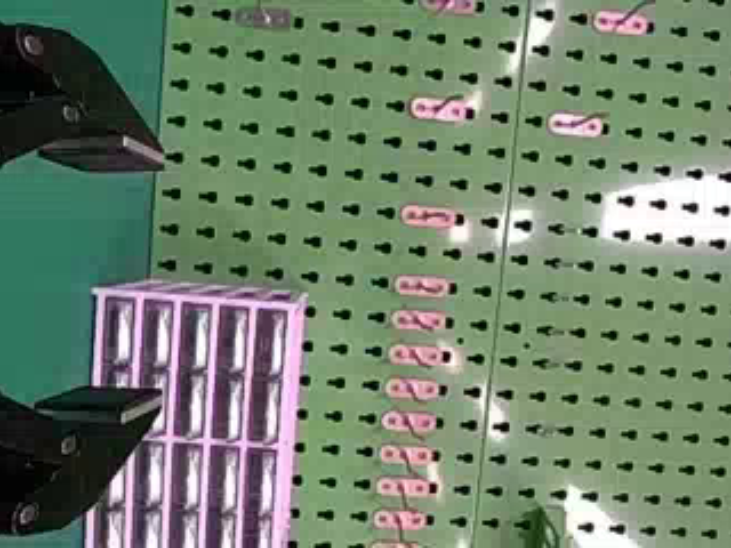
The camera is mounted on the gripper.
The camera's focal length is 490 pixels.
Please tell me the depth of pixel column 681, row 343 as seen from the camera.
approx. 73.1 cm
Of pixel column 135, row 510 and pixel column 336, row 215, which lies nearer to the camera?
pixel column 135, row 510
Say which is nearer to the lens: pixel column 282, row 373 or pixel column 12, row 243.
pixel column 12, row 243
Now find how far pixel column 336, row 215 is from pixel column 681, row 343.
approx. 55.0 cm
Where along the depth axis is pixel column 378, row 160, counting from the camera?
approx. 69.5 cm
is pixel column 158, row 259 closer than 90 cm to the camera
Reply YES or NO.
YES
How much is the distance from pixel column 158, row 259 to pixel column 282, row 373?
approx. 27.5 cm
